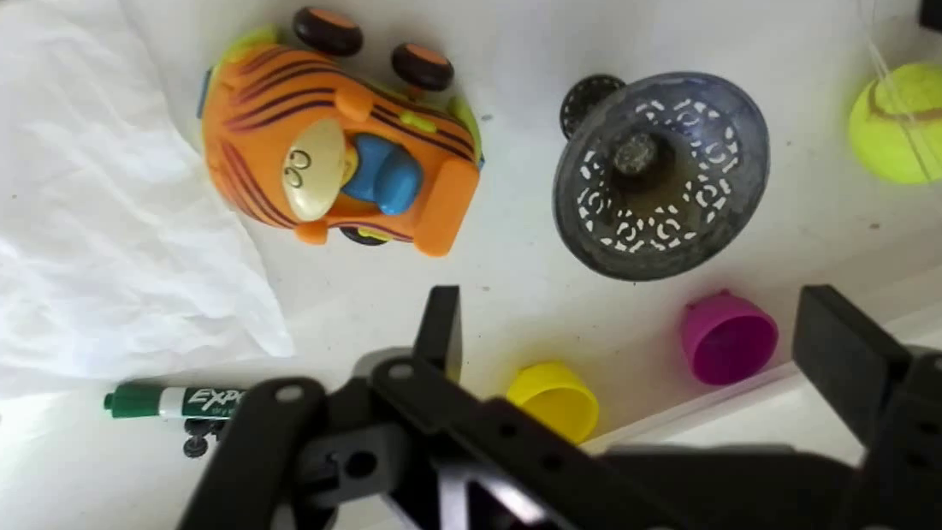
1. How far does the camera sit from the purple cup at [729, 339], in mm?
413 millimeters
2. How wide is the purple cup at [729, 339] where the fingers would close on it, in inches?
2.3 inches
